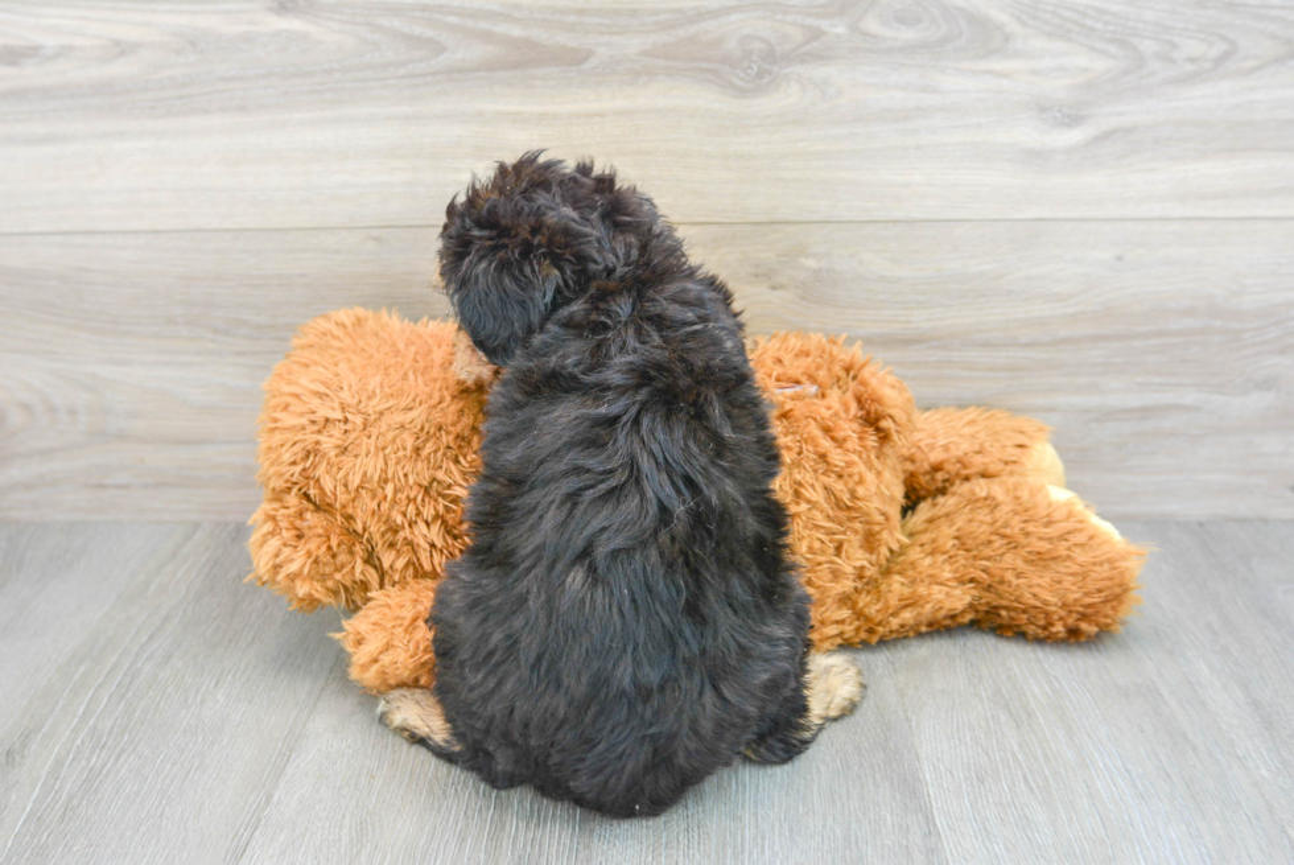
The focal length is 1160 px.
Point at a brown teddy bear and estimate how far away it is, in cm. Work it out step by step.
Pixel: (836, 487)
Opposite edges: (262, 468), (1140, 553)
Apparent size = √((1140 - 262)² + (553 - 468)²) = 882 px
True size ≈ 43.0 cm
Distance = focal length × true size / apparent size = 1160 × 43.0 / 882 = 56.6 cm
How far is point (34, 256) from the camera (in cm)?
65.3
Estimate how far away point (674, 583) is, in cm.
45.6
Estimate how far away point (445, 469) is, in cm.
54.7
